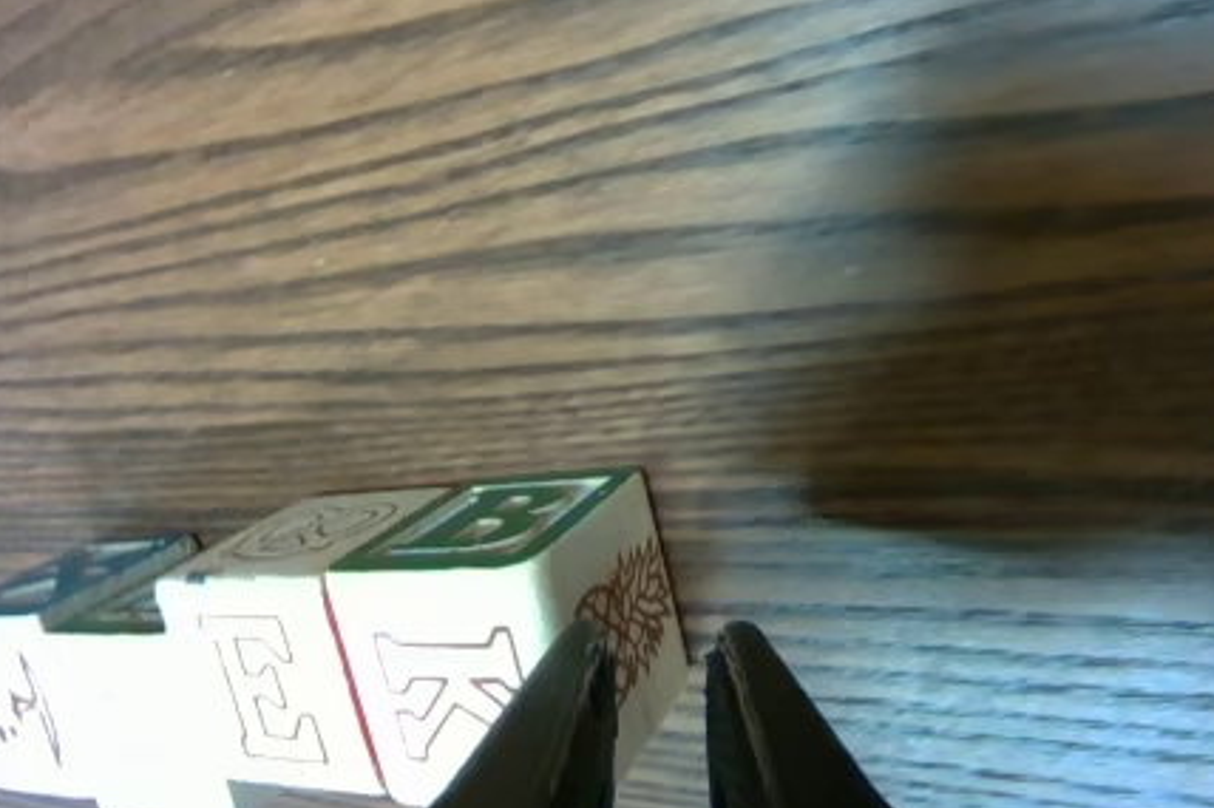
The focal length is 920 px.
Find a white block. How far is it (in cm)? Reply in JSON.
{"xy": [528, 554], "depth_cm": 10.0}
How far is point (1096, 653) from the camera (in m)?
0.102
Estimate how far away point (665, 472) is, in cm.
12.0
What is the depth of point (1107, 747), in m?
0.104
